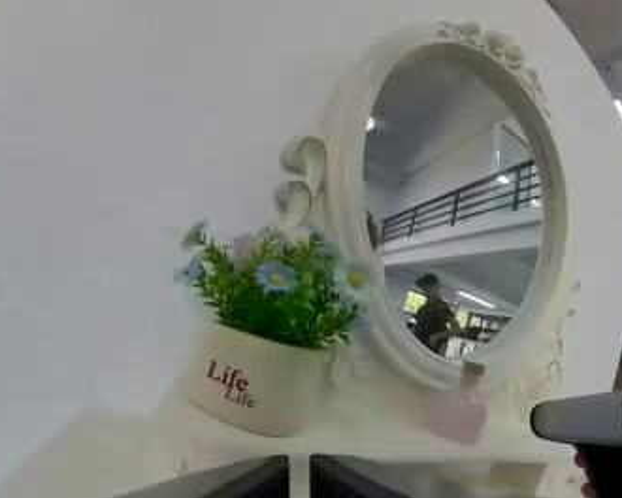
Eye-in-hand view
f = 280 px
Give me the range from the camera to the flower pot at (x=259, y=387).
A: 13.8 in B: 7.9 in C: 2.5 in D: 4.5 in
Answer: B
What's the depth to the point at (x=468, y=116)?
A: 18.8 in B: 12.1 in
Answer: A
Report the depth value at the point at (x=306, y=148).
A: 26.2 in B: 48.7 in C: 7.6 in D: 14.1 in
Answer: D
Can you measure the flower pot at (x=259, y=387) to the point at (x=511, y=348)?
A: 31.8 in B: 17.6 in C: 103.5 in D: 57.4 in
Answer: B
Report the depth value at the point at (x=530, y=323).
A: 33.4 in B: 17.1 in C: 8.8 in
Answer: B
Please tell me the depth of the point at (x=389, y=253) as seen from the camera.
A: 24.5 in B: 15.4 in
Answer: B
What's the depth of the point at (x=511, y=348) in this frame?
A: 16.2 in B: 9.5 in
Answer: A
